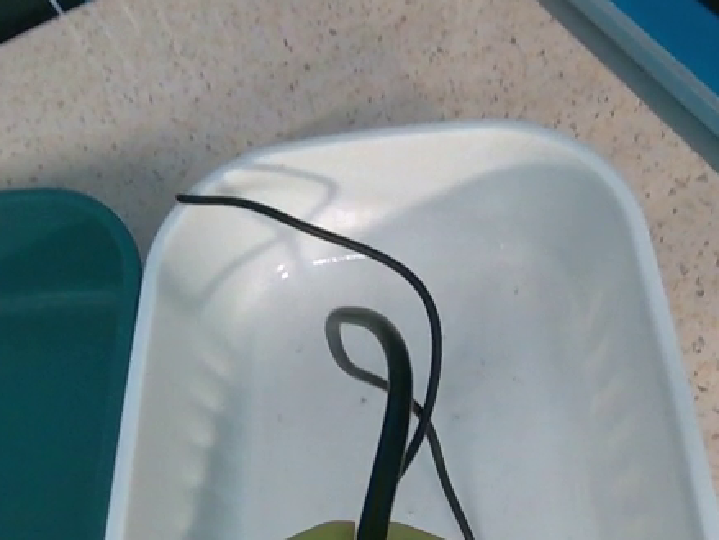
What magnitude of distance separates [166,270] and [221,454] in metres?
0.07

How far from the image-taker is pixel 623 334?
0.20 m

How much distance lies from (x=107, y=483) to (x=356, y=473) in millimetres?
91

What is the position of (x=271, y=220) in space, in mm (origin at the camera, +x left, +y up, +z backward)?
(35, 19, -255)

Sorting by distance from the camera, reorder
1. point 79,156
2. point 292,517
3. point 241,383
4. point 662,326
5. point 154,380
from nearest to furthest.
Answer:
point 662,326 < point 154,380 < point 292,517 < point 241,383 < point 79,156

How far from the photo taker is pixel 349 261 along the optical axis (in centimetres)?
27.8

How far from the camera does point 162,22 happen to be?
1.263 feet

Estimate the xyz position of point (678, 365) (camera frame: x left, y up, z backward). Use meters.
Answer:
(-0.088, -0.026, -0.174)

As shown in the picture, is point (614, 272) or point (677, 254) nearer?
point (614, 272)

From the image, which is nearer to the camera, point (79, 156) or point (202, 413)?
point (202, 413)

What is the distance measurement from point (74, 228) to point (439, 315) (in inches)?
5.85

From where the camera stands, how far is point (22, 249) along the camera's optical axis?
0.27 meters

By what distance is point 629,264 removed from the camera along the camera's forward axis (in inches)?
7.79

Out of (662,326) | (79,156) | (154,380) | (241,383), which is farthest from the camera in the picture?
(79,156)

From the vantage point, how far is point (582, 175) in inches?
8.45

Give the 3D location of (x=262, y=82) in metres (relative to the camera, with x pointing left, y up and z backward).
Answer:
(0.051, 0.099, -0.347)

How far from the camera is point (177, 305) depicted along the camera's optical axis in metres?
0.23

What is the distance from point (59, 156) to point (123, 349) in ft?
0.61

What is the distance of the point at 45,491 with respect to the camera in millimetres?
249

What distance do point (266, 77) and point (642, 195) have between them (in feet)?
0.65

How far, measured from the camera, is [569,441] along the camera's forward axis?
22.7 centimetres

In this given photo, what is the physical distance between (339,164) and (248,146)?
0.338ft

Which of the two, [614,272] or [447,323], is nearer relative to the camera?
[614,272]
